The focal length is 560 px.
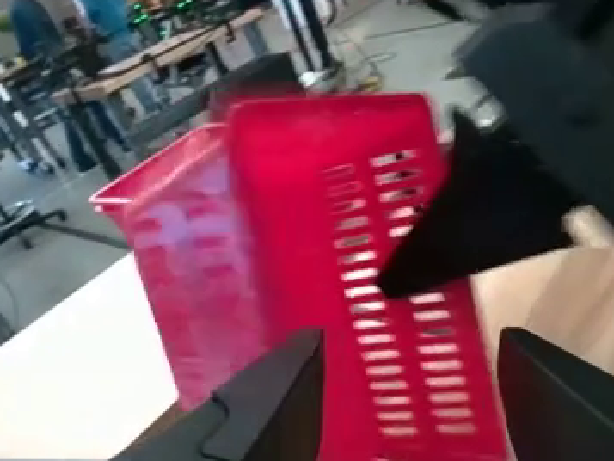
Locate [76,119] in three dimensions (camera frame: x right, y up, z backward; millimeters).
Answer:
(-1407, 680, -3654)

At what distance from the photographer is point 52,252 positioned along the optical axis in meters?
3.568

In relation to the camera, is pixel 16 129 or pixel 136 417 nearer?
pixel 136 417

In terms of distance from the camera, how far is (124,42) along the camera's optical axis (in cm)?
364.1

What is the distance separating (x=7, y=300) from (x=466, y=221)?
3.428 metres

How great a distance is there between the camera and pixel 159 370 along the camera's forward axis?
0.304 m

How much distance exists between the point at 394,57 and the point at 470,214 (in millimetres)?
4017

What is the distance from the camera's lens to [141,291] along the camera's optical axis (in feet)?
1.300

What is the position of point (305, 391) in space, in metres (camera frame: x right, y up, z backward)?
(0.000, -0.024, -0.082)

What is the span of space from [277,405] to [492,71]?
0.090 m

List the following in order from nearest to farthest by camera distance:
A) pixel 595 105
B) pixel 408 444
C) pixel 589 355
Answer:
pixel 595 105 → pixel 408 444 → pixel 589 355

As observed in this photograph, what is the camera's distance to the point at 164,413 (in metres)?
0.273

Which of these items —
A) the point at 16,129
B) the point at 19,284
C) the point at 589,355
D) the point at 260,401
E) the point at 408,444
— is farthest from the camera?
the point at 16,129

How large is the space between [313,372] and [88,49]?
3.775 meters

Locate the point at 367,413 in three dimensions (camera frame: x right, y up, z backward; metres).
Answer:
(0.024, -0.071, -0.211)

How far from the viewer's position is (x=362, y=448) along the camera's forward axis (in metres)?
0.209

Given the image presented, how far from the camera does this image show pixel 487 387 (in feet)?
0.642

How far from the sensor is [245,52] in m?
3.760

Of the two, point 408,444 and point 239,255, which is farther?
point 408,444

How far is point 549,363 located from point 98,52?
384.4 centimetres

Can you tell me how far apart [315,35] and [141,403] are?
3810 mm

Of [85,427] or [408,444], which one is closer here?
[408,444]

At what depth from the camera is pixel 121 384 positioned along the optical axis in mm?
307
